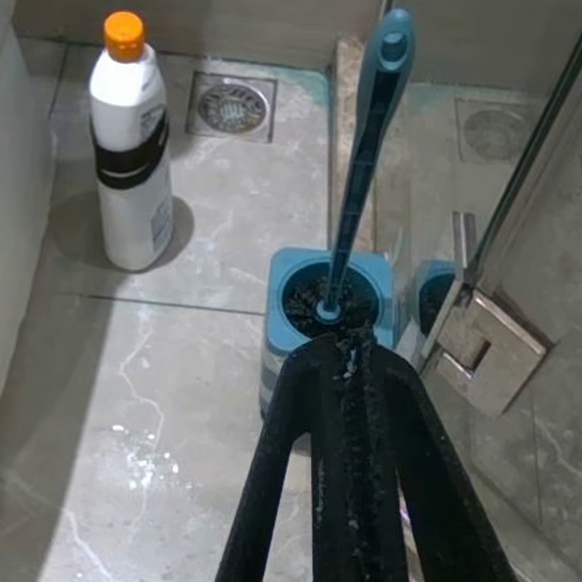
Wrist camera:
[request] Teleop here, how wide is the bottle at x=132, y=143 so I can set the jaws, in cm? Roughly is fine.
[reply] 7cm, roughly.
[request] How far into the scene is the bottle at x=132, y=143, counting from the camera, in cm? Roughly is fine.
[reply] The depth is 71cm.
